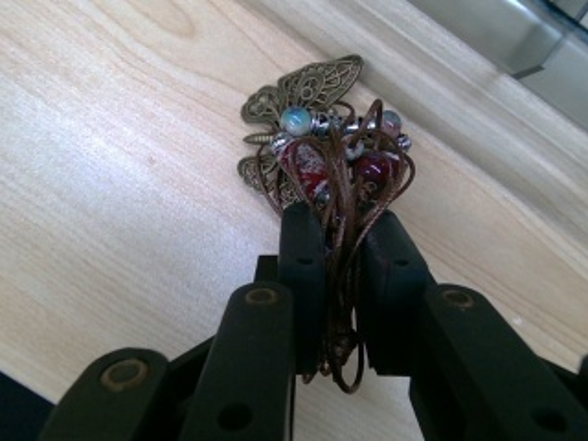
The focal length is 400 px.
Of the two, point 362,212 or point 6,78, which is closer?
point 362,212

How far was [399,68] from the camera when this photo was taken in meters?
0.119

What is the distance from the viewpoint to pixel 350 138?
3.75 inches

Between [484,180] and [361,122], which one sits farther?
[484,180]

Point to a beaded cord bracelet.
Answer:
(331, 157)

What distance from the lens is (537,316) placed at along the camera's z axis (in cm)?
12.9

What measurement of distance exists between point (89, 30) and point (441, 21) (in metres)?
0.106

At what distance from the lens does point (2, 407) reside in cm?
14.6

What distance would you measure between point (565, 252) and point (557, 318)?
0.022 m

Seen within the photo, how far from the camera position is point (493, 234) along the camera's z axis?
125mm

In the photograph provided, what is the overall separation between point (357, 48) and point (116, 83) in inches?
2.93

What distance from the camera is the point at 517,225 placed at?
0.407 ft

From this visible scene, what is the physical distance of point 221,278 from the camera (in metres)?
0.132

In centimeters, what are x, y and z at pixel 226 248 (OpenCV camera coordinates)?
(-2.2, 0.9, 13.0)

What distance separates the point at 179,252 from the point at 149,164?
30 millimetres

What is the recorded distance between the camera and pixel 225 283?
132 mm

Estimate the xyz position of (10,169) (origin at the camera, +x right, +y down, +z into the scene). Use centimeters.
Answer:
(-9.2, -1.6, 13.1)
